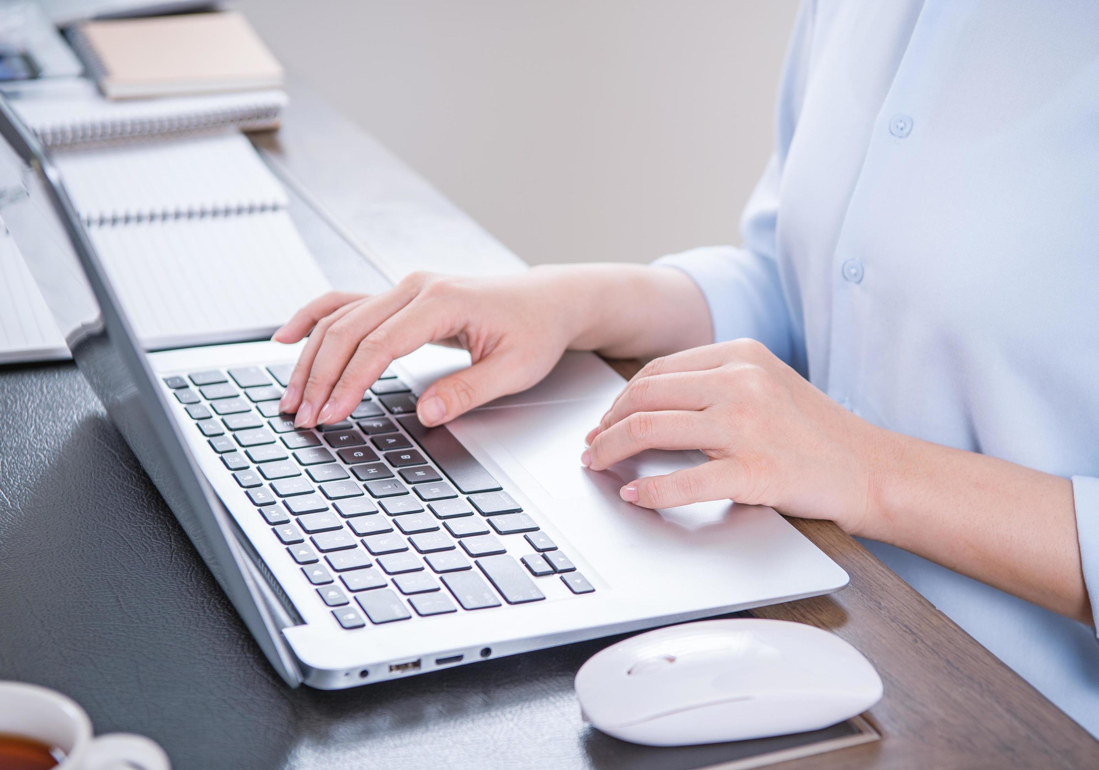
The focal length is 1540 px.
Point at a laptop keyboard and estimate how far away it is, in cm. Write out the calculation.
Location: (375, 502)
Opposite edges: (164, 380), (592, 591)
Size in the image = sqrt((592 - 164)**2 + (591 - 380)**2) = 477 px
True size ~ 21.0 cm
Distance from the camera = focal length * true size / size in the image = 1540 * 21.0 / 477 = 67.8 cm
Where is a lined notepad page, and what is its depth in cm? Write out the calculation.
Location: (210, 277)
Opposite edges: (109, 275), (327, 279)
Size in the image = sqrt((327 - 109)**2 + (279 - 275)**2) = 218 px
True size ~ 12.7 cm
Distance from the camera = focal length * true size / size in the image = 1540 * 12.7 / 218 = 89.7 cm
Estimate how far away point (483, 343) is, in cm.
78.6
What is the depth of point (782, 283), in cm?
95.6
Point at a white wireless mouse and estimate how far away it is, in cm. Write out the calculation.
Location: (725, 682)
Opposite edges: (576, 691), (877, 673)
Size in the image = sqrt((877 - 576)**2 + (691 - 673)**2) = 302 px
True size ~ 11.3 cm
Distance from the camera = focal length * true size / size in the image = 1540 * 11.3 / 302 = 57.6 cm
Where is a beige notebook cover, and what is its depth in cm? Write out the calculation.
Location: (176, 55)
Opposite edges: (77, 51), (277, 61)
Size in the image = sqrt((277 - 77)**2 + (61 - 51)**2) = 200 px
True size ~ 15.9 cm
Distance from the camera = focal length * true size / size in the image = 1540 * 15.9 / 200 = 122.4 cm
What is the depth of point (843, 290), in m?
0.862
